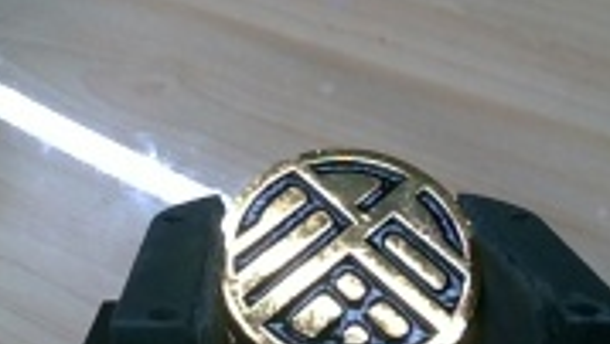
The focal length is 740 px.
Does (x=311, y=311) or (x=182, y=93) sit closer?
(x=311, y=311)

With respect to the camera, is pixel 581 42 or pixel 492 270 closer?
pixel 492 270

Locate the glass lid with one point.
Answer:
[66,11]

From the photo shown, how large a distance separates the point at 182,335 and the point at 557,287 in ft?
0.127

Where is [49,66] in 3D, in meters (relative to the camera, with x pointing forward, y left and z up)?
(0.243, 0.085, 0.035)

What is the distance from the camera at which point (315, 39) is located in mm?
250

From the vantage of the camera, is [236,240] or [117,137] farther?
[117,137]

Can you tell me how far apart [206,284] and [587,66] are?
19.6cm

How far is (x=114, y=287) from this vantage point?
193 millimetres

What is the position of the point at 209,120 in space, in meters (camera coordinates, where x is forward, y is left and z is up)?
(0.228, 0.030, 0.016)

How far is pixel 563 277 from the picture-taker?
0.080 metres

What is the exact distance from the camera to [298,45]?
248mm

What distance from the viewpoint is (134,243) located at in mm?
201

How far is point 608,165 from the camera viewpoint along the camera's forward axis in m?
0.218

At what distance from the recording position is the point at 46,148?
22.2cm

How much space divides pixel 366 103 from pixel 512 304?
0.155 metres

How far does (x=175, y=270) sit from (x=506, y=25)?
20.0 centimetres

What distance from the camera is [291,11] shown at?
258 millimetres
